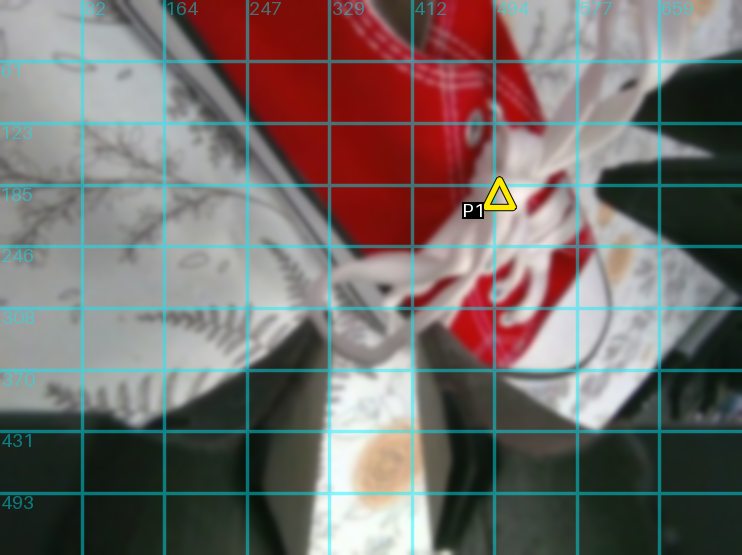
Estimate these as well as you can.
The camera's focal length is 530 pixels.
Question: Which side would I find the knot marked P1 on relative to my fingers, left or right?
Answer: To grasp the knot marked P1, the jaws have to slide right.

